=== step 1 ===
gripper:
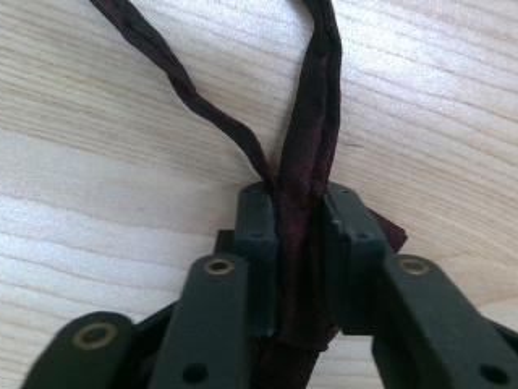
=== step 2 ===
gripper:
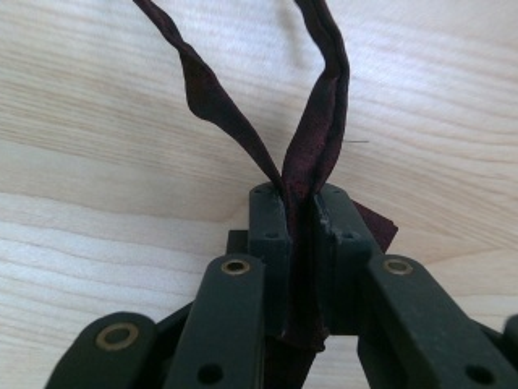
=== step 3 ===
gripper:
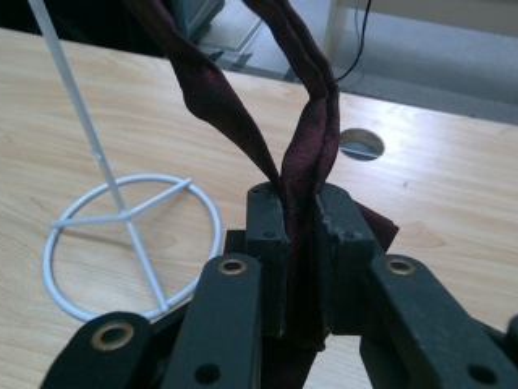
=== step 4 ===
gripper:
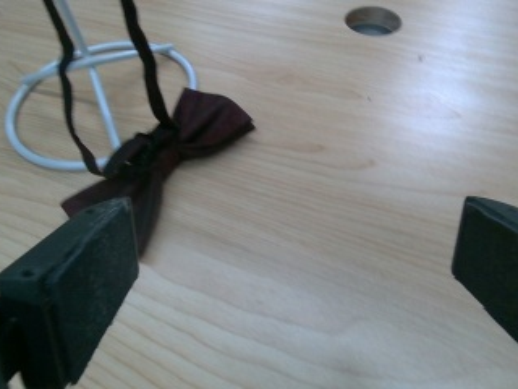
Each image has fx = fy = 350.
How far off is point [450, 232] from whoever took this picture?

About 18.6 centimetres from the camera.

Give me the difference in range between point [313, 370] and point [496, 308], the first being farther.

The gap is 7.3 centimetres.

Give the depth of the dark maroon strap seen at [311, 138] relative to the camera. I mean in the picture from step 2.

10.0 centimetres, roughly.

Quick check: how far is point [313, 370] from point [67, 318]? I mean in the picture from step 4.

About 11.9 centimetres apart.

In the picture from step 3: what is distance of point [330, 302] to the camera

Depth: 7.8 centimetres.

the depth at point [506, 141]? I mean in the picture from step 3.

Somewhere near 36.1 centimetres.

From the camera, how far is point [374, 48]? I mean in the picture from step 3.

170.8 centimetres from the camera.

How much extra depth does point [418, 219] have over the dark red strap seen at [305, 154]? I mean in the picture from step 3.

I'd say 19.8 centimetres.

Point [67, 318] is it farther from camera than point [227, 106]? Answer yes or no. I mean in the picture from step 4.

No.

